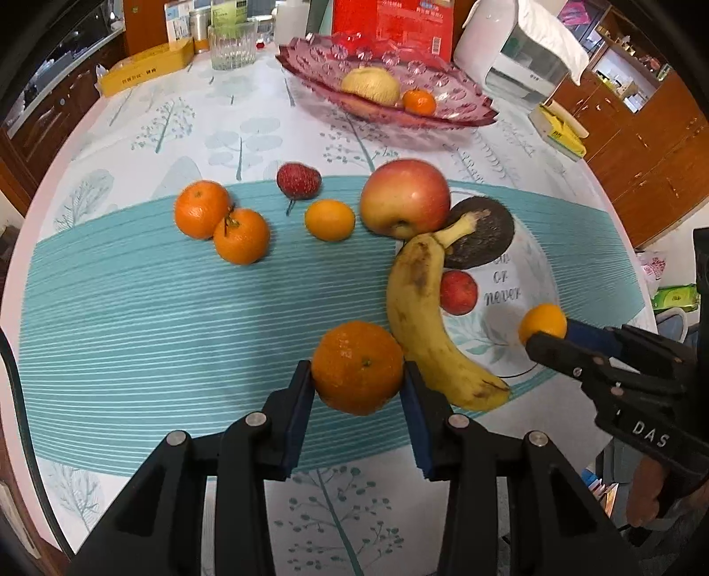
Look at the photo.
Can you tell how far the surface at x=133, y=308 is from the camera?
The depth is 15.7 cm.
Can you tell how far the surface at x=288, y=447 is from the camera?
The depth is 6.7 cm.
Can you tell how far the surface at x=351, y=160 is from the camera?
The depth is 24.5 cm.
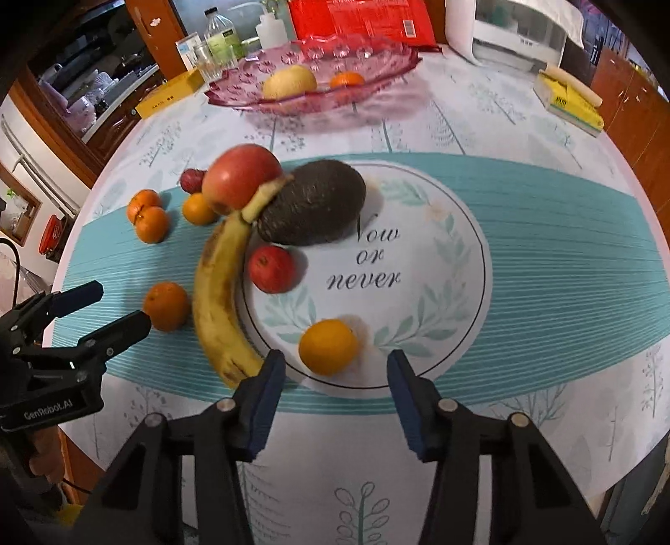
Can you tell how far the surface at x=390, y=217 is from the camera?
The depth is 19.9 cm.
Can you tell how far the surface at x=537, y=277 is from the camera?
The depth is 16.5 cm.
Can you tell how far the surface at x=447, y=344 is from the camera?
The depth is 16.0 cm.
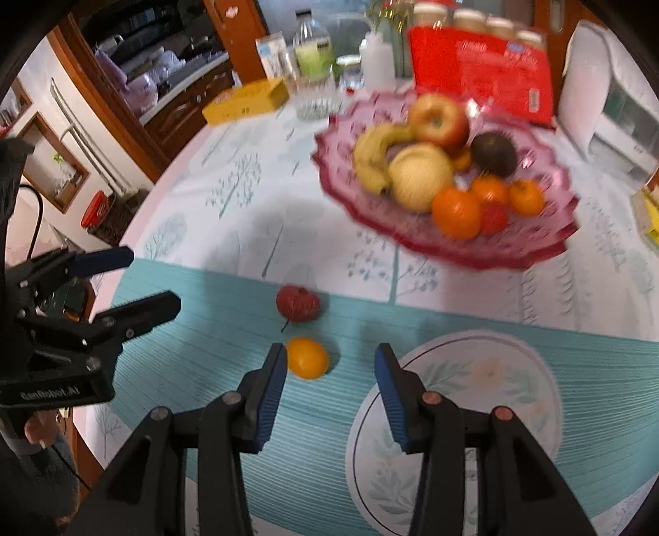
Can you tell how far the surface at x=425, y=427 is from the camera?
The depth is 6.7 cm.
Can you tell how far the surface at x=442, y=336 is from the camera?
The depth is 19.3 cm.
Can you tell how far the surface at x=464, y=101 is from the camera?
The depth is 23.3 cm.
